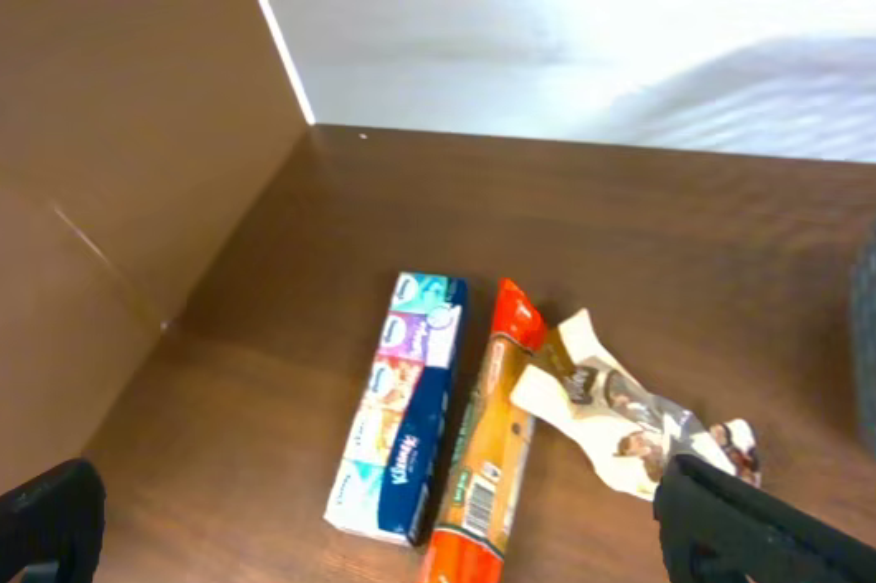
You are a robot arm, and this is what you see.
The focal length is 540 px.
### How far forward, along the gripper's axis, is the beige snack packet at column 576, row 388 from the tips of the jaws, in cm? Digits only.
32.5

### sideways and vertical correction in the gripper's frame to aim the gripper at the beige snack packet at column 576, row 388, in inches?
right by 6.2 and down by 8.4

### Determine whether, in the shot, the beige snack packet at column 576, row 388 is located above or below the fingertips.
above

